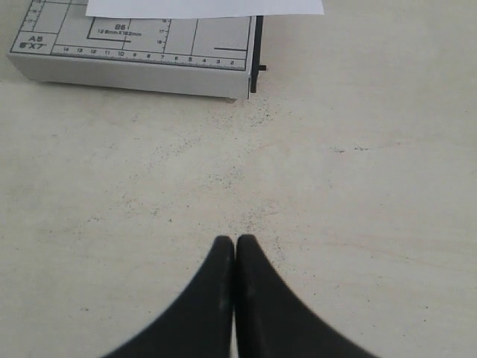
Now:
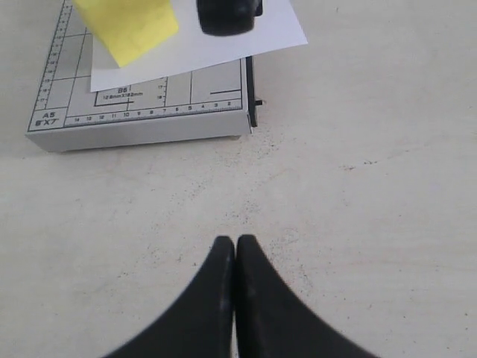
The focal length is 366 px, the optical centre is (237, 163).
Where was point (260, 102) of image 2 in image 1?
[264, 67]
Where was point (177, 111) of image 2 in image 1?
[175, 60]
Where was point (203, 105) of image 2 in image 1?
[204, 59]
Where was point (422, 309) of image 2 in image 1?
[386, 296]
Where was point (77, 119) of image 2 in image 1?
[66, 49]
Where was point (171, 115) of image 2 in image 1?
[169, 63]
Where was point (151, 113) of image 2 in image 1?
[148, 57]
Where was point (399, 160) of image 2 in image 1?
[390, 151]
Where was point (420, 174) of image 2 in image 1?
[407, 168]
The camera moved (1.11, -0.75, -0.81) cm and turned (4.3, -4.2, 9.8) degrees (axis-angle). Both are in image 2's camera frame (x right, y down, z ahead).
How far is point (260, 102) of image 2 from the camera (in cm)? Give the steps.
Match in image 1: (264, 67)
Lens distortion: small
With the camera's turn undone = (264, 67) rotated by (-4.3, 4.2, -9.8) degrees = (276, 90)
Disparity in x = 276 - 260 = 16 px
Pixels from centre = 276 - 237 = 39 px
Depth = (focal length * move right - pixels from centre * move ahead) / disparity = (366 * 1.11 - 39 * (-0.81)) / 16 = (406.26 - (-31.59)) / 16 = 437.85 / 16 = 27.4 cm
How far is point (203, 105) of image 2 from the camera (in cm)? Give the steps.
Match in image 1: (204, 59)
Lens distortion: small
With the camera's turn undone = (204, 59) rotated by (-4.3, 4.2, -9.8) degrees = (217, 93)
Disparity in x = 217 - 203 = 14 px
Pixels from centre = 217 - 237 = -20 px
Depth = (focal length * move right - pixels from centre * move ahead) / disparity = (366 * 1.11 - (-20) * (-0.81)) / 14 = (406.26 - 16.2) / 14 = 390.06 / 14 = 27.9 cm
